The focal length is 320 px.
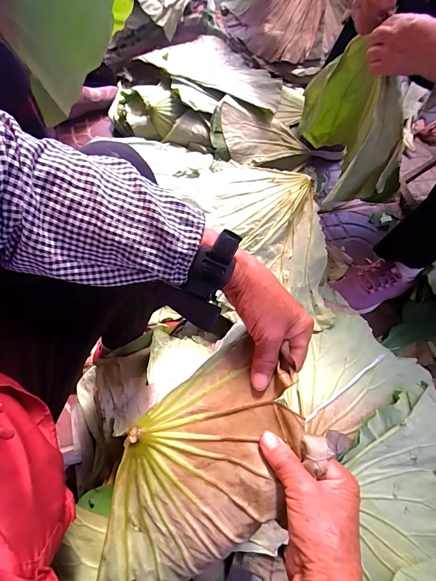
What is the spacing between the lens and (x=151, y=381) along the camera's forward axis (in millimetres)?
585

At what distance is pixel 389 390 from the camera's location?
0.61m

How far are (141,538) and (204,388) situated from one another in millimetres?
159

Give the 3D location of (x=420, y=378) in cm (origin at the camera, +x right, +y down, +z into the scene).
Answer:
(39.3, 17.5, 64.0)

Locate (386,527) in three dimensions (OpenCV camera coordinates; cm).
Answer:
(27.4, 39.1, 52.6)

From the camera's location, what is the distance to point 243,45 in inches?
44.99

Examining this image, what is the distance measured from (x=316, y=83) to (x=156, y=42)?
25.75 inches

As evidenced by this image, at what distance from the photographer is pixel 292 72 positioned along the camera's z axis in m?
1.13

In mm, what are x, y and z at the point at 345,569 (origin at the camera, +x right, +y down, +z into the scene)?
(87, 194, 219)

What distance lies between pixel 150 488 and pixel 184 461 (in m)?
0.04

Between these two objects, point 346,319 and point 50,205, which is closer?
point 50,205

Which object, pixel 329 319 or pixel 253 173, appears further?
pixel 253 173

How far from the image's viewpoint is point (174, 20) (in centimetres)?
104.7

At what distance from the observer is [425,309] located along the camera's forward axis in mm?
786

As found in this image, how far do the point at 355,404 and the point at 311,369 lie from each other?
0.317 feet

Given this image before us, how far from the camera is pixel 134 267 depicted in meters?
0.29

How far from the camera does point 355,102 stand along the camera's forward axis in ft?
2.37

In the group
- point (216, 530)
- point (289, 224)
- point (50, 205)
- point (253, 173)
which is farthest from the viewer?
point (253, 173)

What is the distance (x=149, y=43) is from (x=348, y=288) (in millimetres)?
1057

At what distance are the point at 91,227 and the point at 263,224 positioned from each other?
48.2 centimetres

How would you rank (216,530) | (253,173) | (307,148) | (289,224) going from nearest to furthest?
(216,530)
(289,224)
(253,173)
(307,148)

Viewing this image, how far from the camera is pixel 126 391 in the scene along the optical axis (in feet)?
1.95

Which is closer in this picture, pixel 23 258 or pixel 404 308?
pixel 23 258
